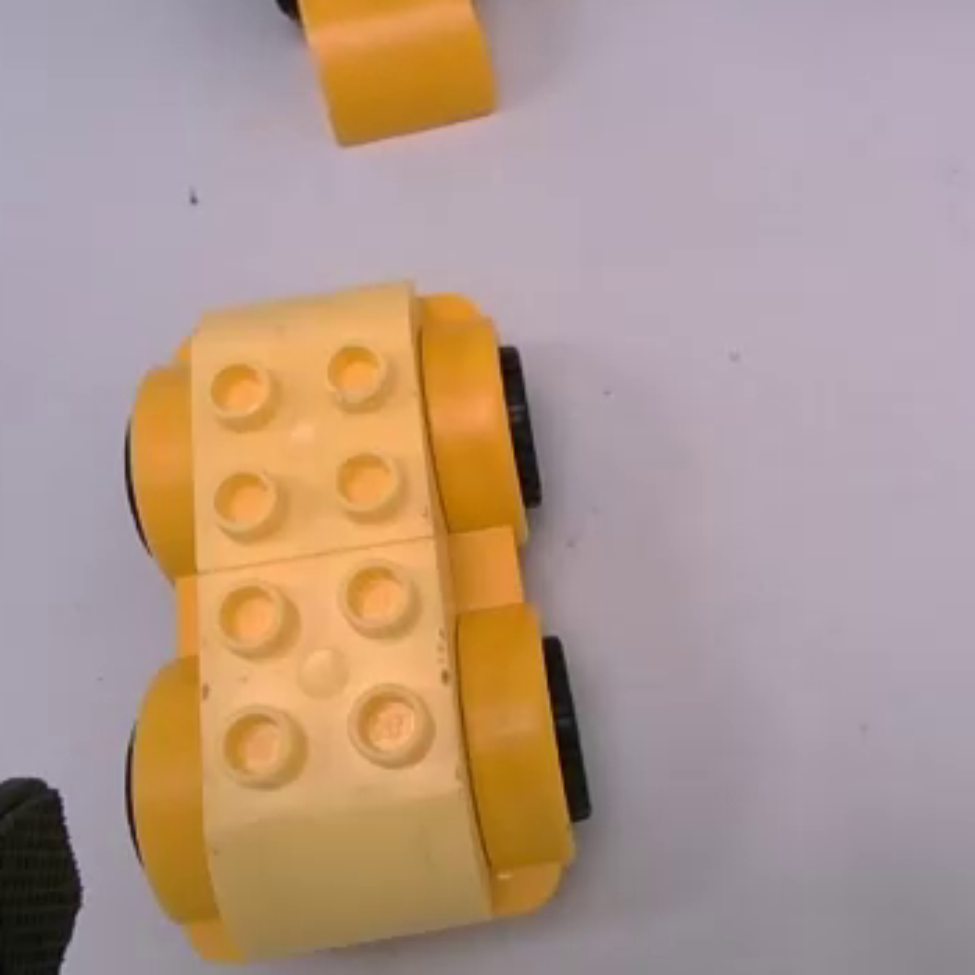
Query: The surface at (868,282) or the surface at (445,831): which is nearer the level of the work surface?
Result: The surface at (868,282)
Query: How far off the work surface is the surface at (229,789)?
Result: 3.9 cm
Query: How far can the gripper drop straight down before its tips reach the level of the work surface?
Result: 7.5 cm
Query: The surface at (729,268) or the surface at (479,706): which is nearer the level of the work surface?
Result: The surface at (729,268)
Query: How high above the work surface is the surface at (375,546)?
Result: 3.8 cm
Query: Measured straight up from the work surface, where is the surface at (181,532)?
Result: 2.7 cm
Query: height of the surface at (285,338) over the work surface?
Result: 3.8 cm
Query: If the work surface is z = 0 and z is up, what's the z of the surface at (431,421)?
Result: 3.2 cm
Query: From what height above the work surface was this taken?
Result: 17.6 cm
